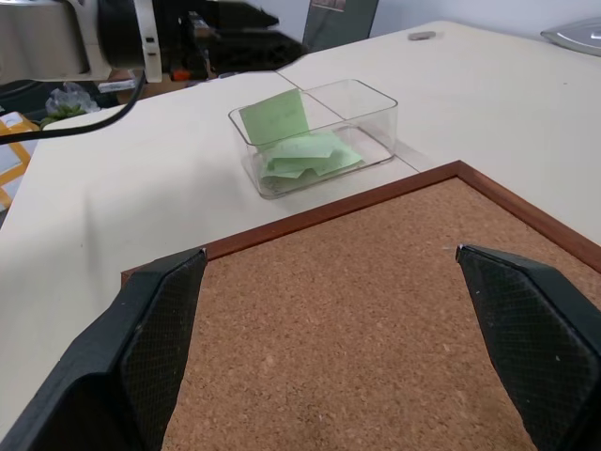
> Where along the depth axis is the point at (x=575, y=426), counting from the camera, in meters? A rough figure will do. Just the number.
0.06
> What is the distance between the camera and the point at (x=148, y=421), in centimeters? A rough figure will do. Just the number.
6
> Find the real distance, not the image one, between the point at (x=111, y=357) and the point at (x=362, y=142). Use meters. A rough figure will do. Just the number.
0.34
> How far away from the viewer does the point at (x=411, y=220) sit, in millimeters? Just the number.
276
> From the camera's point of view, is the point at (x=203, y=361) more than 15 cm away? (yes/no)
Yes
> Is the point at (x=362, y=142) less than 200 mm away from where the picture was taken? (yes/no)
No
